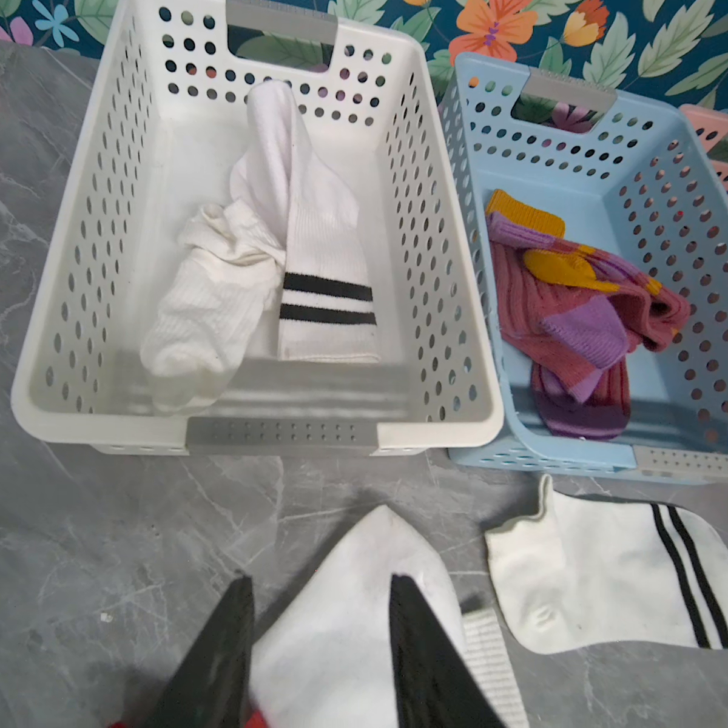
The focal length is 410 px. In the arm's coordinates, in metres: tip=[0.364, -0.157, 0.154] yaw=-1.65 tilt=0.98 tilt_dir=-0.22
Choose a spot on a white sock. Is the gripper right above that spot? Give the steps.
White sock: at (600, 572)
Spot straight below the gripper: (272, 600)
Offset right in the picture ≈ 0.206 m
Offset up in the picture ≈ 0.015 m
Picture right, in the arm's axes = (cos(yaw), sin(yaw)) = (cos(-1.65), sin(-1.65)) = (-0.079, -0.997)
Picture up, in the arm's axes = (-sin(yaw), cos(yaw)) = (0.997, -0.079)
Move = offset right × picture right + offset up × picture up = 0.206 × (-0.079, -0.997) + 0.015 × (0.997, -0.079) = (-0.001, -0.207) m
New position = tip + move = (0.364, -0.157) + (-0.001, -0.207) = (0.363, -0.364) m
Distance to move = √((-0.001)² + (-0.207)²) = 0.207 m
Lined up (within 0.02 m)? 0.207 ≥ 0.02, so no
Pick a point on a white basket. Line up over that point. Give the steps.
White basket: at (164, 130)
Spot straight below the gripper: (272, 600)
Offset right in the picture ≈ -0.110 m
Offset up in the picture ≈ 0.309 m
Picture right, in the arm's axes = (cos(yaw), sin(yaw)) = (cos(-1.65), sin(-1.65)) = (-0.079, -0.997)
Picture up, in the arm's axes = (-sin(yaw), cos(yaw)) = (0.997, -0.079)
Move = offset right × picture right + offset up × picture up = -0.110 × (-0.079, -0.997) + 0.309 × (0.997, -0.079) = (0.317, 0.085) m
New position = tip + move = (0.364, -0.157) + (0.317, 0.085) = (0.681, -0.072) m
Distance to move = √(0.317² + 0.085²) = 0.328 m
Lined up to begin with (within 0.02 m)? 0.328 ≥ 0.02, so no
